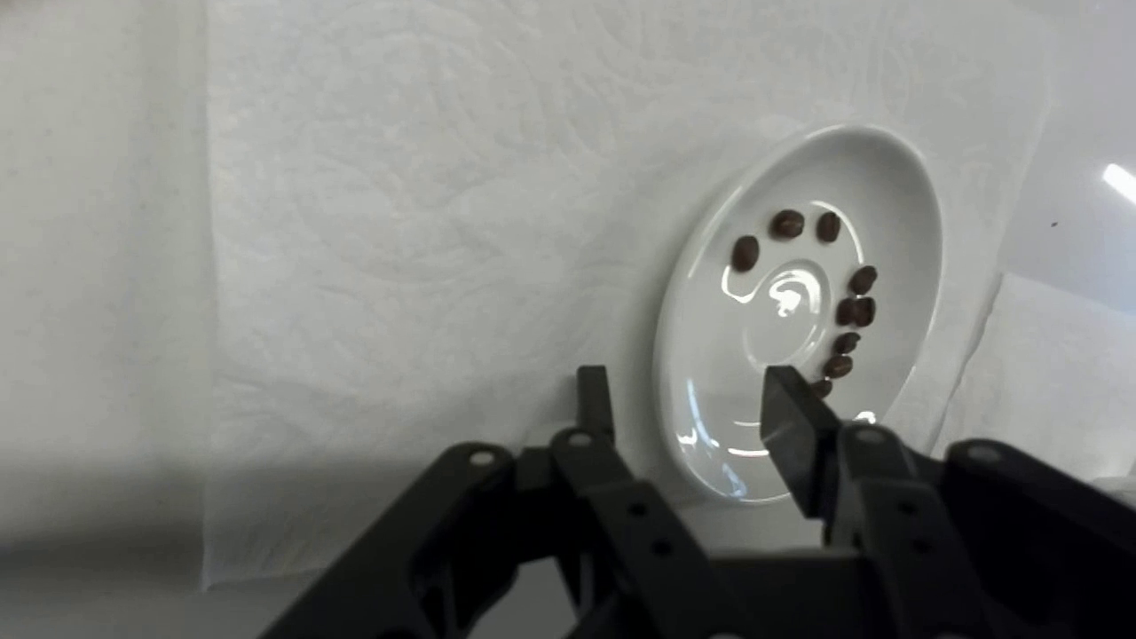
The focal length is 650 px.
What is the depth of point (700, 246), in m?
0.17
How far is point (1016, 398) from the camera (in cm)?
30.9
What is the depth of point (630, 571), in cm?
8.4
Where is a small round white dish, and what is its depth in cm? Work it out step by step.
Position in the image: (747, 320)
Opposite edges: (697, 484), (896, 136)
Size in pixels = √((896 - 697)² + (484 - 136)²) = 401 px
Real size ≈ 11.3 cm
Distance from the camera = focal length · real size / size in pixels = 650 · 11.3 / 401 = 18.3 cm
